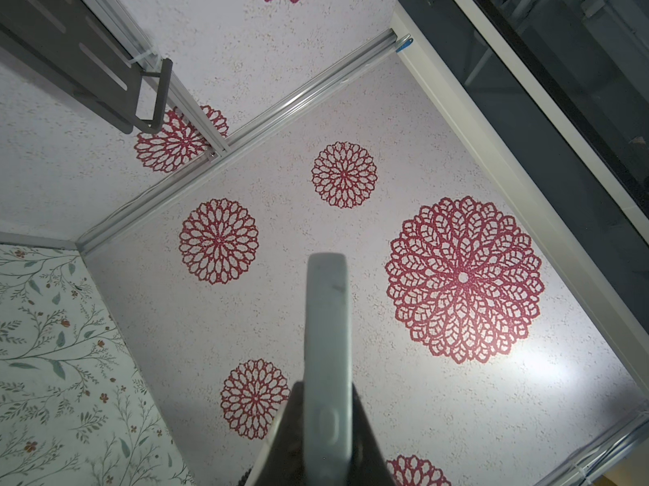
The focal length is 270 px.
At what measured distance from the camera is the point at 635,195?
1485 millimetres

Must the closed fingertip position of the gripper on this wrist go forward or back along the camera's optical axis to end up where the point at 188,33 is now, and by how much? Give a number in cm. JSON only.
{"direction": "forward", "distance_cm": 33.3}

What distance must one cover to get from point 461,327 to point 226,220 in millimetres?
645

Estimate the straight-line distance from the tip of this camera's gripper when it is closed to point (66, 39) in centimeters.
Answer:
40.8

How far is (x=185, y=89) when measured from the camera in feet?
1.599

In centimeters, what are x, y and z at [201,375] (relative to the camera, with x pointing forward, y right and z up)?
(67.2, -30.2, -30.4)

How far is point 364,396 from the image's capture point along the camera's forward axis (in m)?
0.660

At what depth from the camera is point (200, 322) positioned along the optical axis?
0.686 meters

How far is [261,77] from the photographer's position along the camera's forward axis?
59.4cm

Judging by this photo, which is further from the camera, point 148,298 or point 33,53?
point 148,298

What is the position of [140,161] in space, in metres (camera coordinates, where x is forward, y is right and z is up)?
(0.603, -0.409, 0.169)

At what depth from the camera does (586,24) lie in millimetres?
1605

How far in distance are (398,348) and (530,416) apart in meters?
0.340

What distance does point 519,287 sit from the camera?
2.225 feet

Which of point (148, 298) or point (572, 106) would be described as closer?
point (148, 298)

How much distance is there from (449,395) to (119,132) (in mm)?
882

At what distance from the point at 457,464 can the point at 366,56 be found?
0.971 metres

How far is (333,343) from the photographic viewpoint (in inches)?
2.66

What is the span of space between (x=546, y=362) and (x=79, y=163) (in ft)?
3.569

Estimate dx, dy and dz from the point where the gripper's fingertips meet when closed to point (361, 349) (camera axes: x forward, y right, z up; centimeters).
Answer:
(57.7, 9.0, -19.5)

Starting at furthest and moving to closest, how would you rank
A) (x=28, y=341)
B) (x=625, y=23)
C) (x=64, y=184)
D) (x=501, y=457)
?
1. (x=625, y=23)
2. (x=501, y=457)
3. (x=64, y=184)
4. (x=28, y=341)

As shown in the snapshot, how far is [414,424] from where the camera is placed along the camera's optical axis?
2.136 ft

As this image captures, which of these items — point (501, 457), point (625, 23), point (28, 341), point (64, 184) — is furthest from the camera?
point (625, 23)

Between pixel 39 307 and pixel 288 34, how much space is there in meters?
0.669

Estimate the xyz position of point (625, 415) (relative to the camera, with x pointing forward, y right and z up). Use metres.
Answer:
(0.645, 0.704, -0.376)

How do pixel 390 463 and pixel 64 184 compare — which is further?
pixel 390 463

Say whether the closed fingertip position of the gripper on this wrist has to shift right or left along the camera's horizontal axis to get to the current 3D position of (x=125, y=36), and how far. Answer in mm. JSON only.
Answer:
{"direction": "left", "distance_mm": 259}
